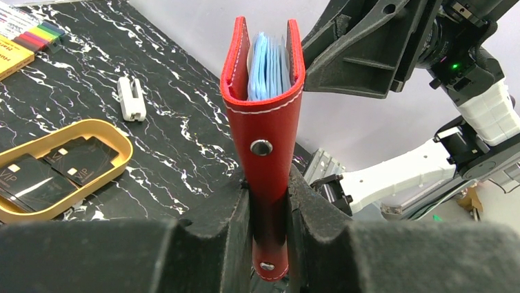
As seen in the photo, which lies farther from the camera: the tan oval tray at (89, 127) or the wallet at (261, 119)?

The tan oval tray.

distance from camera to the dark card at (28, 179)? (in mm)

Roughly 395 millimetres.

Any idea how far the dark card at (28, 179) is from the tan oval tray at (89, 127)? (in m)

Roughly 0.123 metres.

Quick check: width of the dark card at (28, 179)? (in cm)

Roughly 5.7 centimetres.

